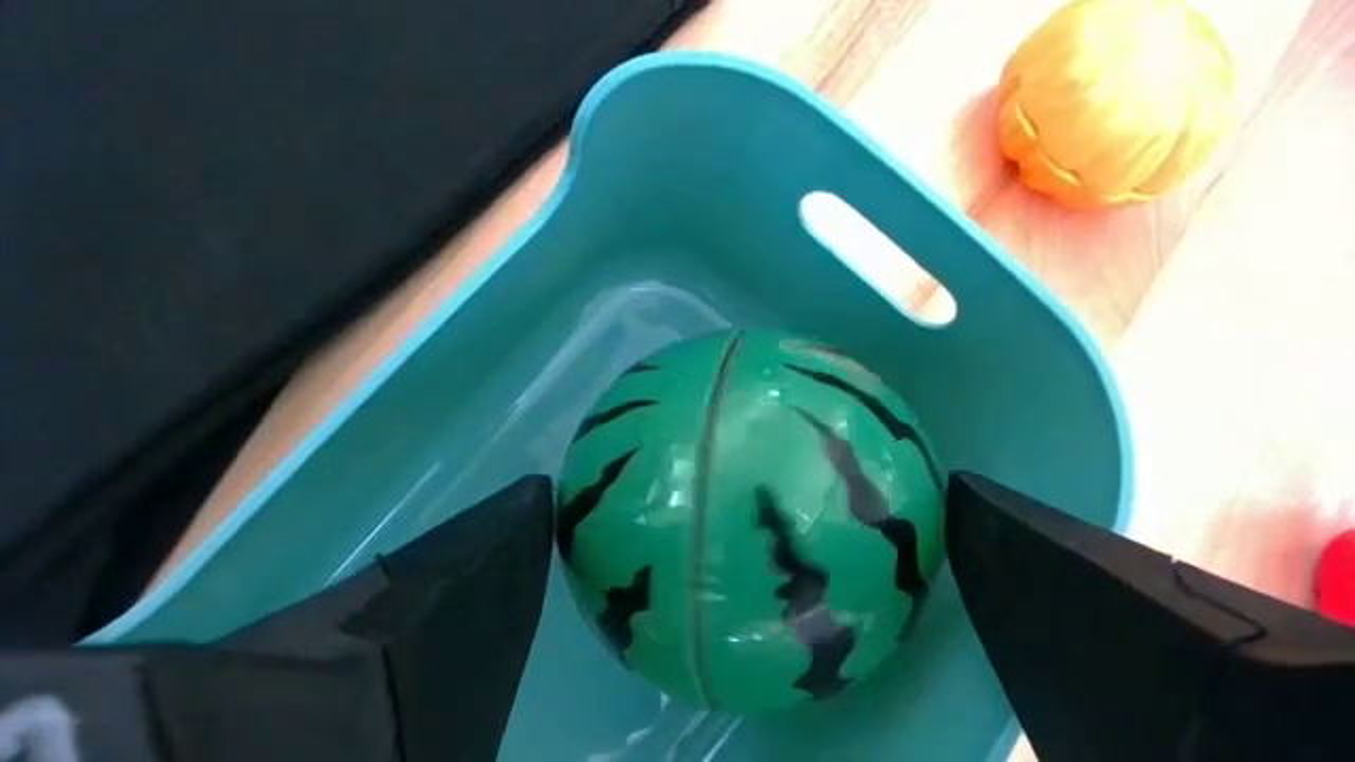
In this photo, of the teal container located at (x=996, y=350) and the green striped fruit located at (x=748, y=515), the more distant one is the teal container.
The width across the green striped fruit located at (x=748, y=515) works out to 6 cm.
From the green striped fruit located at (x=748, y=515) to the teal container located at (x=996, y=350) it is 6 cm.
